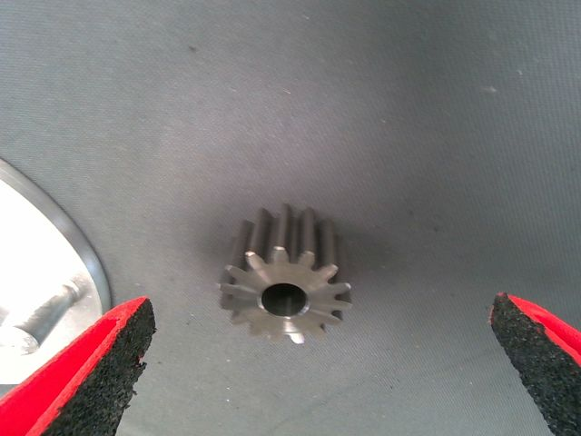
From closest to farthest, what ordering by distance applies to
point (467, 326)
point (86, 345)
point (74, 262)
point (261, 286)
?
1. point (86, 345)
2. point (261, 286)
3. point (74, 262)
4. point (467, 326)

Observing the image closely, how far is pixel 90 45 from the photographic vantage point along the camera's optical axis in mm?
93

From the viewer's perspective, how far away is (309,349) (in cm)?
15.7

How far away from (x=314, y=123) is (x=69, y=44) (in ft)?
0.23

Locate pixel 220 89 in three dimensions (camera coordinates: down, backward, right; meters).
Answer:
(-0.038, -0.099, -0.021)

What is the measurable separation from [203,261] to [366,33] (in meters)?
0.09

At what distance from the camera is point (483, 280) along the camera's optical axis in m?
0.13

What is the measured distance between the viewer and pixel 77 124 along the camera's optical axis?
10.5 cm

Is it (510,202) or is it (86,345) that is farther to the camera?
(510,202)

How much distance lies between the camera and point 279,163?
0.11 m

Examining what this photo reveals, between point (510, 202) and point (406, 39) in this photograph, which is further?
point (510, 202)

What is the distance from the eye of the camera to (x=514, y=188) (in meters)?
0.11

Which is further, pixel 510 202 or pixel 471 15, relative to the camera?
pixel 510 202

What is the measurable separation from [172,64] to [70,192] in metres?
0.06

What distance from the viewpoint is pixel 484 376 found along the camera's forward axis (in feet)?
0.54

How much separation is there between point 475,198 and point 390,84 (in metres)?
0.05

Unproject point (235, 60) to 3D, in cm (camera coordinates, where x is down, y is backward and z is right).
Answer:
(-4.5, -9.5, -1.6)

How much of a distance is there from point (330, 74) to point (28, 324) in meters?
0.12

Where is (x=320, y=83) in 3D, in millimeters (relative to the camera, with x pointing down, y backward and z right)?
(-39, -97, 8)

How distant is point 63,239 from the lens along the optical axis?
121mm

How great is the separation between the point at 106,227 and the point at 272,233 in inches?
2.44

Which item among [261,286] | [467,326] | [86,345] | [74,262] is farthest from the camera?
[467,326]

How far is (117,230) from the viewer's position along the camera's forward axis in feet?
0.41
